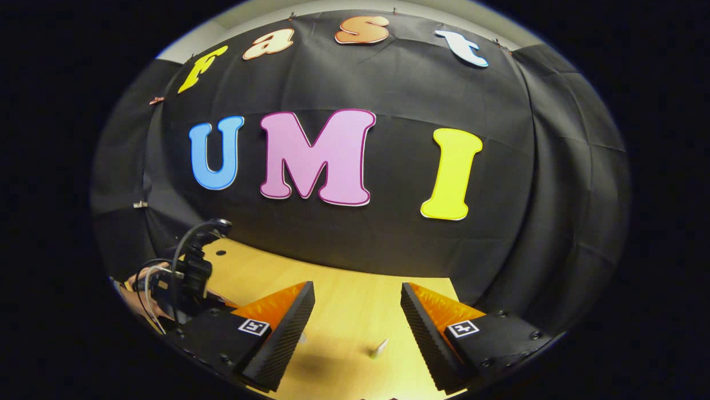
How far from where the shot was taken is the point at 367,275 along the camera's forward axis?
64.7cm

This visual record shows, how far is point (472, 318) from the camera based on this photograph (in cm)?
6.7

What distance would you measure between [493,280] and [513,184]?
1.571 ft

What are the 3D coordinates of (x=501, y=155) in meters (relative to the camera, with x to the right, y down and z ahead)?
(0.483, -0.172, 0.442)

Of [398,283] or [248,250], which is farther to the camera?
[248,250]

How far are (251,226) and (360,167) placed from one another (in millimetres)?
512

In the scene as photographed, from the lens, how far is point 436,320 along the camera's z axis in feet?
0.247

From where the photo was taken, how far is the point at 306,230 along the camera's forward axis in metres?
0.614

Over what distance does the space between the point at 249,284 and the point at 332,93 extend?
2.515 ft

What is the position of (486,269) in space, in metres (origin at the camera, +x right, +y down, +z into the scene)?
(0.541, 0.321, 0.554)

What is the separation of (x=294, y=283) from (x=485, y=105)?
958 mm

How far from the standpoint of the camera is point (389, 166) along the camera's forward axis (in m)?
0.505

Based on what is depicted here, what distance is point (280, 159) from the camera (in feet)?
1.773

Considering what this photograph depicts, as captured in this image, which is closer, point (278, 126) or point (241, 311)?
point (241, 311)

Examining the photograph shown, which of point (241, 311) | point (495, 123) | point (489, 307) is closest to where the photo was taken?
point (241, 311)

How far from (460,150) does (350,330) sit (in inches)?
26.09

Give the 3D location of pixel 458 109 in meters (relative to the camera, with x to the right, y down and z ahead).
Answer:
(0.315, -0.318, 0.430)

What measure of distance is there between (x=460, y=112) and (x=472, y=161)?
0.177 m

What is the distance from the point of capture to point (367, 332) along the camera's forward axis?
36.8cm

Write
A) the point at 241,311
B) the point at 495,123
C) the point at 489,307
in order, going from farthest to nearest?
the point at 489,307 > the point at 495,123 > the point at 241,311

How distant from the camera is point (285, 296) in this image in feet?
0.361

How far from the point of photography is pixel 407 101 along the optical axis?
0.447 meters
